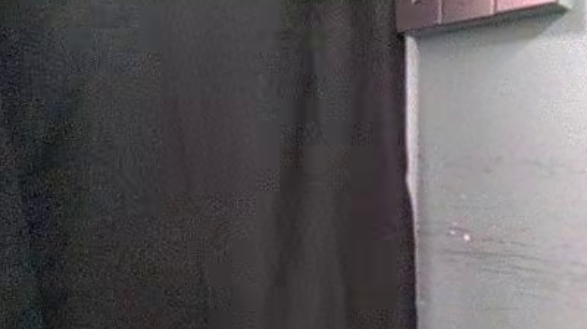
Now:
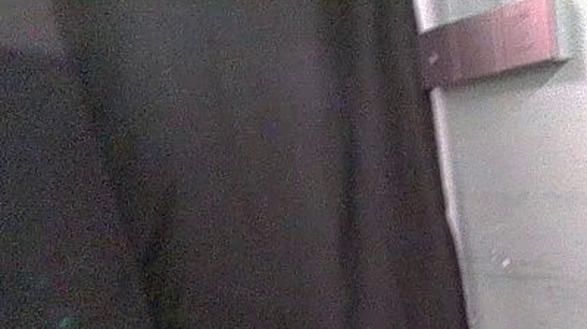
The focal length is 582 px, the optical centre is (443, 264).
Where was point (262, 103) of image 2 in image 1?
[209, 10]
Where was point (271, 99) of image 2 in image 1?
[220, 7]
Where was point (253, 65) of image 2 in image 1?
out of view
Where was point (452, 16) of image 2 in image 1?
out of view
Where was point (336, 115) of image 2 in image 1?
[294, 43]
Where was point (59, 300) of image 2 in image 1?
out of view
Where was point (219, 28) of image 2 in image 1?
out of view
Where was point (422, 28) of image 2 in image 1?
out of view
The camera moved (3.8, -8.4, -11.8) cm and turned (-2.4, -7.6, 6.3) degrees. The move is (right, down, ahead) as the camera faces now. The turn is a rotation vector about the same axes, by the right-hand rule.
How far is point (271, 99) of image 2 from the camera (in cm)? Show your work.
Match in image 1: (220, 7)
Lens distortion: small
Without the rotation = (220, 7) rotated by (2.4, 7.6, -6.3) degrees = (274, 11)
Disparity in y = 11 − 99 = -88 px
Pixels from centre = 11 − 264 = -253 px
Depth = (focal length × move down − pixels from centre × move ahead) / disparity = (582 × (-8.4) − (-253) × (-11.8)) / (-88) = (-4888.8 − 2985.4) / (-88) = -7874.2 / (-88) = 89.5 cm
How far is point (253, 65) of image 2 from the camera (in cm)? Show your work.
Match in image 1: out of view, so can't triangulate
Depth ≈ 86.6 cm
